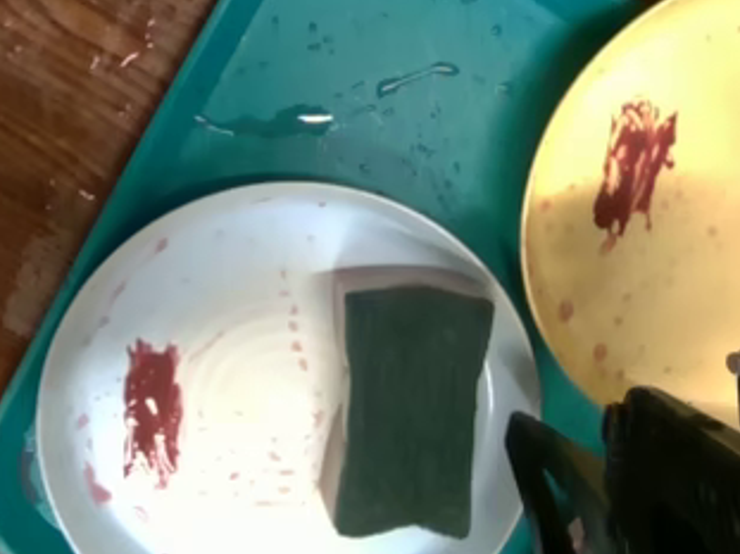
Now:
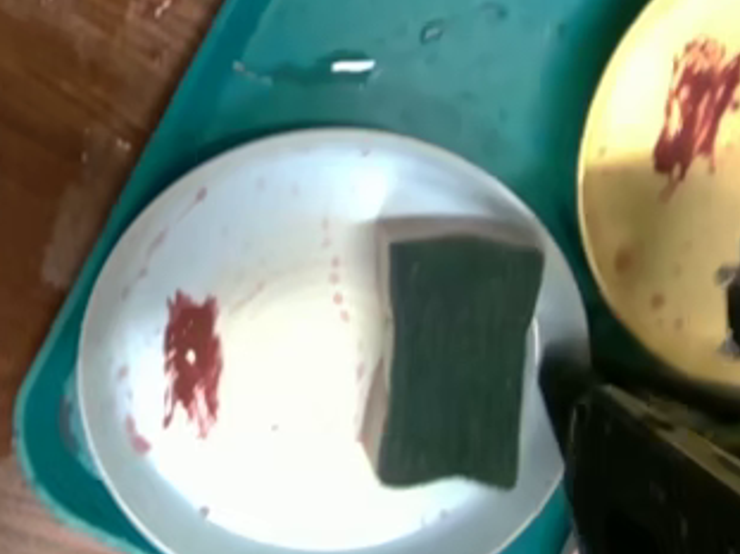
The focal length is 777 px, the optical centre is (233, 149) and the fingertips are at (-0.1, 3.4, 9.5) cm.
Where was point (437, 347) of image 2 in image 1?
[392, 396]
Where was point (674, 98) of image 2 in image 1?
[612, 156]
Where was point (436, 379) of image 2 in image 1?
[392, 427]
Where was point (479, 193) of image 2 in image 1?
[432, 245]
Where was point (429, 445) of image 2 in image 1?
[385, 494]
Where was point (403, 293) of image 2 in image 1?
[359, 342]
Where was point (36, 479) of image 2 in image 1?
out of view
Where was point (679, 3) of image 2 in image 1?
[617, 66]
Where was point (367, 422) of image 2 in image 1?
[325, 470]
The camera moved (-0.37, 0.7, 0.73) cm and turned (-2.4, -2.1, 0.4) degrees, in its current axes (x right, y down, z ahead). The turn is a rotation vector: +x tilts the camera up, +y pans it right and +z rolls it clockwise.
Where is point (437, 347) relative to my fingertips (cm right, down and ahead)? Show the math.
Match in image 1: (392, 396)
Lens distortion: small
Corrected for the turn = (392, 396) rotated by (2.4, 2.1, -0.4) degrees = (421, 361)
Shift in x = 421 - 437 = -16 px
Pixels from centre = 421 - 233 = 188 px
Depth = (focal length × move right - pixels from centre × move ahead) / shift = (777 × (-0.37) - 188 × 0.73) / (-16) = (-287.49 - 137.24) / (-16) = -424.73 / (-16) = 26.5 cm
Right of the camera = (x - centre x) × depth / focal length = (437 - 233) × 26.5 / 777 = 7.0 cm
Down from the camera = (y - centre y) × depth / focal length = (347 - 149) × 26.5 / 777 = 6.8 cm
From the fingertips = (right, down, depth) - fingertips = (7.0, 6.8, 26.5) - (-0.1, 3.4, 9.5) = (7.1, 3.4, 17.0) cm
Between the fingers? no
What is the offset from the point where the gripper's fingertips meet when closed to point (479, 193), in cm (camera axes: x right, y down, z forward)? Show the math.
Match in image 1: (432, 245)
Lens distortion: small
Corrected for the turn = (432, 245) rotated by (2.4, 2.1, -0.4) degrees = (462, 211)
Shift in y = 211 - 193 = 18 px
Pixels from centre = 211 - 149 = 62 px
Depth = (focal length × move down - pixels from centre × move ahead) / shift = (777 × 0.7 - 62 × 0.73) / 18 = (543.9 - 45.26) / 18 = 498.64 / 18 = 27.7 cm
Right of the camera = (x - centre x) × depth / focal length = (479 - 233) × 27.7 / 777 = 8.8 cm
Down from the camera = (y - centre y) × depth / focal length = (193 - 149) × 27.7 / 777 = 1.6 cm
From the fingertips = (right, down, depth) - fingertips = (8.8, 1.6, 27.7) - (-0.1, 3.4, 9.5) = (8.9, -1.8, 18.2) cm
Between the fingers? no
